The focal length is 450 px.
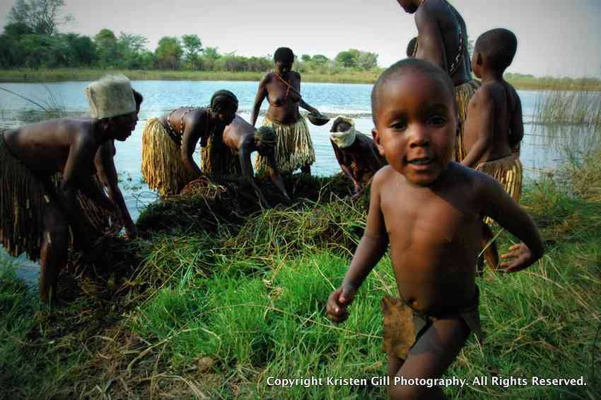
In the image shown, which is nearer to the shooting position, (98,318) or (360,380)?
(360,380)

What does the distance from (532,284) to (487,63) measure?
1.33 metres

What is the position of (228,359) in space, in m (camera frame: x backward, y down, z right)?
(-2.20, 0.78, -0.35)

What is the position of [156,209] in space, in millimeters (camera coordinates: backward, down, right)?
(-4102, 84, -1322)

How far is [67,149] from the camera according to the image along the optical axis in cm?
287

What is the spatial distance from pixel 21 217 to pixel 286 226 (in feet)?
6.07

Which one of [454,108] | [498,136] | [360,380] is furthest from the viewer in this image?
[498,136]

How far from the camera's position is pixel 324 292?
2594 millimetres

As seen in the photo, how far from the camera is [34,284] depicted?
3.20 metres

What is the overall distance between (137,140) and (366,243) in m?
8.86

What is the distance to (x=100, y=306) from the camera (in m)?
2.84

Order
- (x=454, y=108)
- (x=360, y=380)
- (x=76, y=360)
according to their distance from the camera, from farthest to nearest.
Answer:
(x=76, y=360)
(x=360, y=380)
(x=454, y=108)

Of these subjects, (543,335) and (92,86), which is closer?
(543,335)

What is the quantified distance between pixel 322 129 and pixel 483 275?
9.44 metres

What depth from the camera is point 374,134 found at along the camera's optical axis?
1.42m

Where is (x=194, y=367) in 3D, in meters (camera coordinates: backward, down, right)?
(-2.19, 0.82, -0.52)

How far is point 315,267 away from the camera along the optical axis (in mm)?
2783

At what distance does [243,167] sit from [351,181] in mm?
1249

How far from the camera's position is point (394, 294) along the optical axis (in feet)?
8.10

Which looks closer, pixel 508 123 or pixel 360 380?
pixel 360 380

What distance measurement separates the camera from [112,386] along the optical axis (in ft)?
7.14

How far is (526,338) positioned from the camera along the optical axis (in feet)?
7.02

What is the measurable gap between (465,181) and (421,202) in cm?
15
